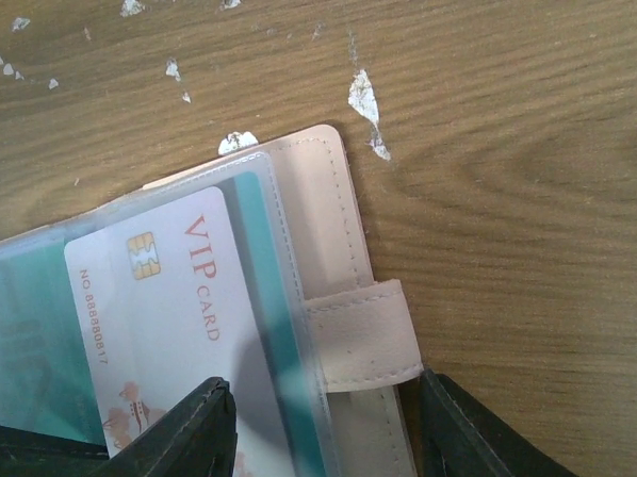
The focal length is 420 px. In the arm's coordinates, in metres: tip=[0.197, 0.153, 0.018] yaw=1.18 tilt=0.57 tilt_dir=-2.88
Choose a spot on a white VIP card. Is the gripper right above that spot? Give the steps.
White VIP card: pixel (164, 306)
Spot straight below the gripper: (327, 400)
Offset right in the picture ≈ -0.044 m
Offset up in the picture ≈ 0.021 m
Picture right, in the arm's axes = (cos(yaw), sin(yaw)) = (cos(1.18), sin(1.18)) = (0.381, 0.925)
Picture up, in the arm's axes = (-sin(yaw), cos(yaw)) = (-0.925, 0.381)
Move = offset right × picture right + offset up × picture up = -0.044 × (0.381, 0.925) + 0.021 × (-0.925, 0.381) = (-0.036, -0.033) m
Target = tip + move = (0.197, 0.153) + (-0.036, -0.033) = (0.161, 0.120) m
Distance to move = √((-0.036)² + (-0.033)²) = 0.049 m
Lined up (within 0.02 m)? 0.049 ≥ 0.02, so no
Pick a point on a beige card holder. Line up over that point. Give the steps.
Beige card holder: pixel (360, 322)
Spot straight below the gripper: (327, 400)
Offset right in the picture ≈ 0.009 m
Offset up in the picture ≈ 0.019 m
Picture right, in the arm's axes = (cos(yaw), sin(yaw)) = (cos(1.18), sin(1.18)) = (0.381, 0.925)
Picture up, in the arm's axes = (-sin(yaw), cos(yaw)) = (-0.925, 0.381)
Move = offset right × picture right + offset up × picture up = 0.009 × (0.381, 0.925) + 0.019 × (-0.925, 0.381) = (-0.014, 0.016) m
Target = tip + move = (0.197, 0.153) + (-0.014, 0.016) = (0.183, 0.169) m
Distance to move = √((-0.014)² + 0.016²) = 0.021 m
Lined up already (within 0.02 m)? 0.021 ≥ 0.02, so no
